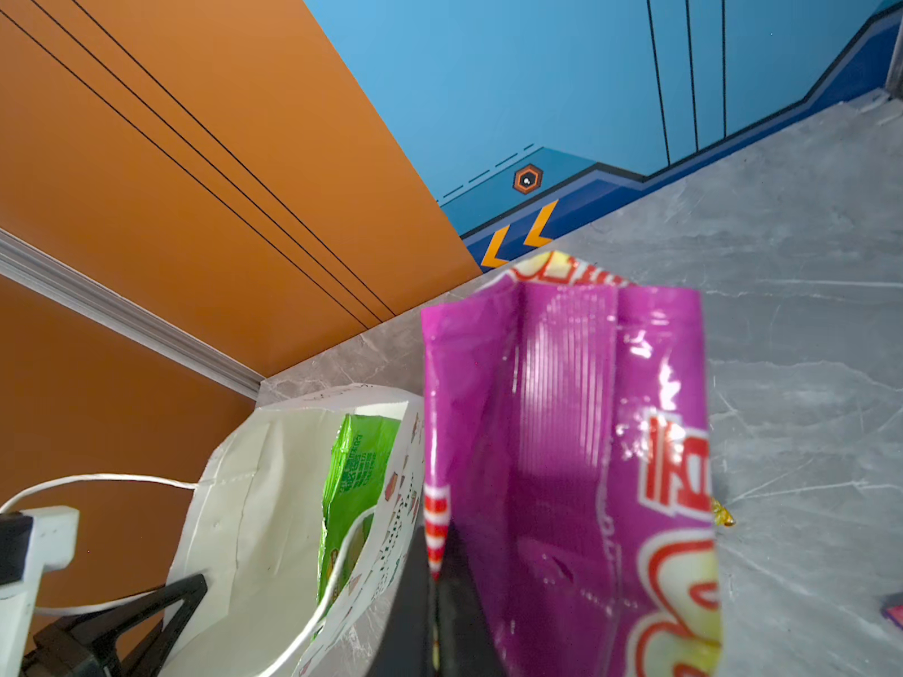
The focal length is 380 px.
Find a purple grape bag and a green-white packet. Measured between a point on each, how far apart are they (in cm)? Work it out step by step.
Purple grape bag: at (600, 429), depth: about 8.3 cm
Green-white packet: at (363, 464), depth: about 32.3 cm
Offset across the image: about 13.0 cm
Depth offset = 32.3 - 8.3 = 24.0 cm
Straight-line distance = sqrt(offset across the image^2 + depth offset^2) = sqrt(13.0^2 + 24.0^2) = 27.3 cm
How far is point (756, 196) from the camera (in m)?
0.486
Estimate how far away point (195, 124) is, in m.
0.499
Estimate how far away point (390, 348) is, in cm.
71.8
